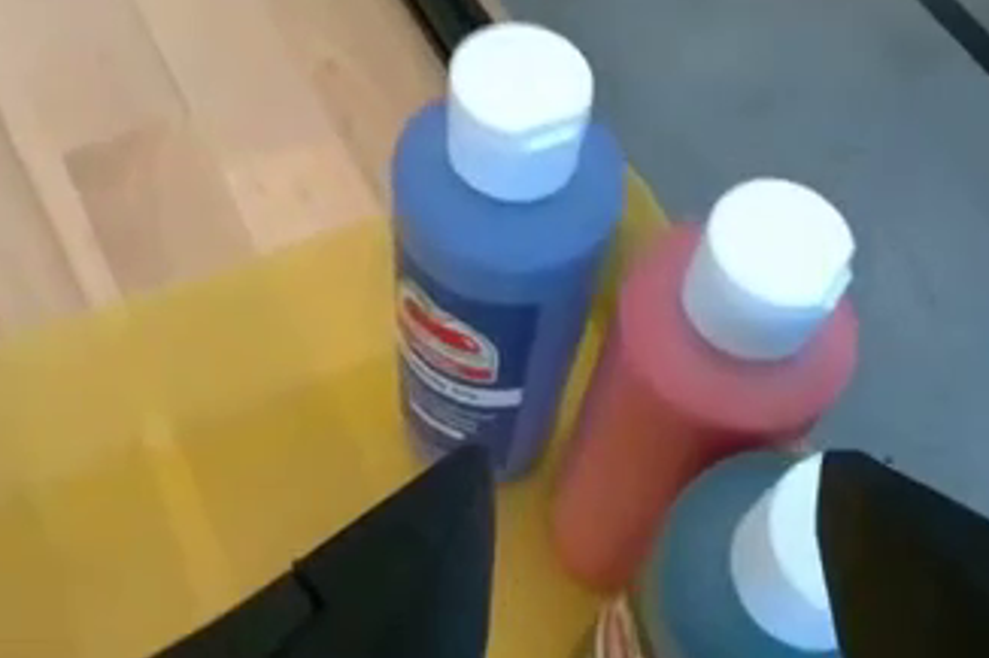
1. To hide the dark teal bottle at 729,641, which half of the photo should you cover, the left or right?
right
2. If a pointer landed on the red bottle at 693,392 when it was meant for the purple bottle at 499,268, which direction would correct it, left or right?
left
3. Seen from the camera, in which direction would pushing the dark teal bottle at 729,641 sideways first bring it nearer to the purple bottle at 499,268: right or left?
left
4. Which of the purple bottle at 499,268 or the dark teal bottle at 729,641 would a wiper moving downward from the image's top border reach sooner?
the purple bottle
